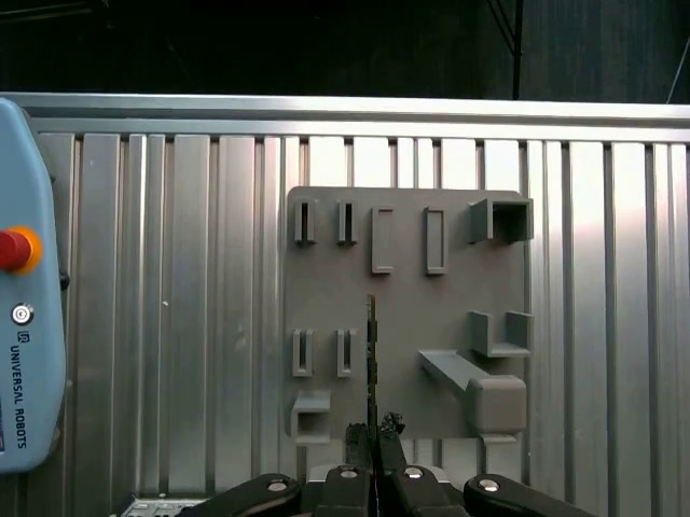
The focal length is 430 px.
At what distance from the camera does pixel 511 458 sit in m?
0.376

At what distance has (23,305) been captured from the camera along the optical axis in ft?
1.063

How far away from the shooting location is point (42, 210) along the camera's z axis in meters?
0.327

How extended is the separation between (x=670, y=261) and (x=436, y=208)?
0.741ft

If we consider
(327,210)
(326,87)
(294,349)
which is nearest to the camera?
(294,349)

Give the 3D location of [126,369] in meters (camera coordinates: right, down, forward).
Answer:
(-0.187, 0.091, 0.366)

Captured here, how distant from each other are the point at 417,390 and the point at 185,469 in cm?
21.1

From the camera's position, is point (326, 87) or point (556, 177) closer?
point (556, 177)

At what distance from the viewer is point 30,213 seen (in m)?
0.326

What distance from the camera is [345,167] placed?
0.378 metres

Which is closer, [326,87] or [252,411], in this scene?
[252,411]

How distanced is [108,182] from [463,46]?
3.707ft

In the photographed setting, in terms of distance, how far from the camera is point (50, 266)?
1.078ft

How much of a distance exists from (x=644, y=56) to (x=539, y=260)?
124.7 centimetres

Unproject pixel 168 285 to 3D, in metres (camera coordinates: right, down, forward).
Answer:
(-0.151, 0.019, 0.368)

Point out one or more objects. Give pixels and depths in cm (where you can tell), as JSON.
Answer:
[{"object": "edge-on ram", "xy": [372, 345]}, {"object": "fixture", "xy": [410, 312], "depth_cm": 36.8}]

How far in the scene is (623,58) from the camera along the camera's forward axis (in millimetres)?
1221

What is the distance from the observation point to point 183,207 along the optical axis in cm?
37.1
